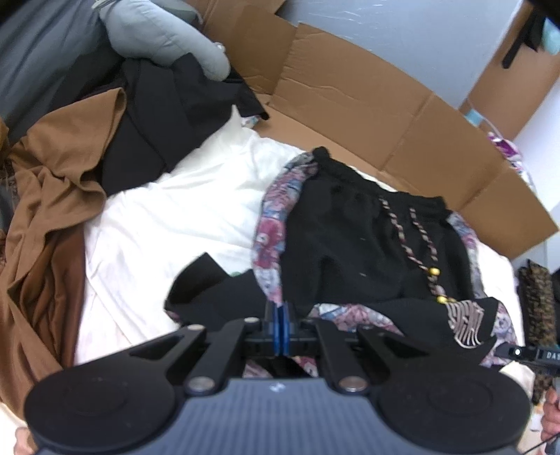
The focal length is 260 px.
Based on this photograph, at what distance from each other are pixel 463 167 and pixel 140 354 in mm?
598

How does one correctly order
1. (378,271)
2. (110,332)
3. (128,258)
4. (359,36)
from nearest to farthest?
(110,332)
(128,258)
(378,271)
(359,36)

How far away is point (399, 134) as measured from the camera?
0.474 metres

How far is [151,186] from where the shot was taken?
29.1 centimetres

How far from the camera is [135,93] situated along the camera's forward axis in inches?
10.82

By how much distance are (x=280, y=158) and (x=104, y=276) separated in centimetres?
32.7

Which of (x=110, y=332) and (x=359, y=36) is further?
(x=359, y=36)

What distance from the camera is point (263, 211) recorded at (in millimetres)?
290

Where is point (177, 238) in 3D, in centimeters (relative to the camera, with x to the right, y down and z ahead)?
(-11.9, -0.6, 28.1)

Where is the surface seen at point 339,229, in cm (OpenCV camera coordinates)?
(7.8, -1.9, 32.9)

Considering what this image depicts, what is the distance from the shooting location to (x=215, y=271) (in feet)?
0.802

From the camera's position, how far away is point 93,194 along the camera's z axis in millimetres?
239

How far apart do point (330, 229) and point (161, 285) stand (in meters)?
0.213

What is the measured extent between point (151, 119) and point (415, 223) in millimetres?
443

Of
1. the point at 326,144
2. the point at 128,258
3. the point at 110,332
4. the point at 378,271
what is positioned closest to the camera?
the point at 110,332

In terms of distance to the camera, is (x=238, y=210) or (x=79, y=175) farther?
(x=238, y=210)

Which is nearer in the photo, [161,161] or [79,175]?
[79,175]

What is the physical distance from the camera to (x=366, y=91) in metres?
0.454

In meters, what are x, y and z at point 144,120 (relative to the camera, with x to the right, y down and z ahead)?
(-0.181, -0.163, 0.279)

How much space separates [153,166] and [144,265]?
131mm

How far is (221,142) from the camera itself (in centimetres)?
35.5

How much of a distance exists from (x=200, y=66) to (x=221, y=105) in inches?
3.23

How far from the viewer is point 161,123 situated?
290mm
